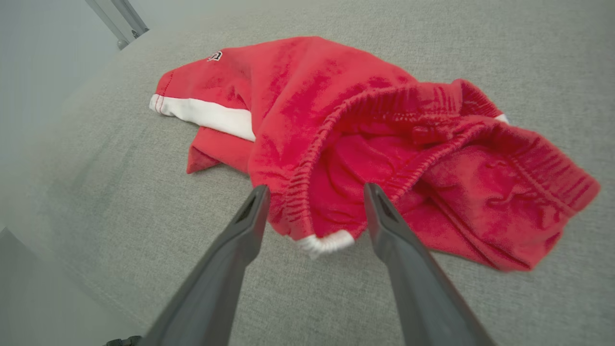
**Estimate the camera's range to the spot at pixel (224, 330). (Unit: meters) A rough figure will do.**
0.06

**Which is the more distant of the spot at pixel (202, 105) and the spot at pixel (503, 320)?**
spot at pixel (202, 105)

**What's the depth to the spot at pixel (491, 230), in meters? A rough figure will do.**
0.11

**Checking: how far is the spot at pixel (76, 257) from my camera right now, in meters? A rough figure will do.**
0.21

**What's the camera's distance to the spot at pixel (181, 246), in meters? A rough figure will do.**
0.18

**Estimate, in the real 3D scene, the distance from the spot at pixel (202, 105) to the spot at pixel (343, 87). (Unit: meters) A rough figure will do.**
0.14

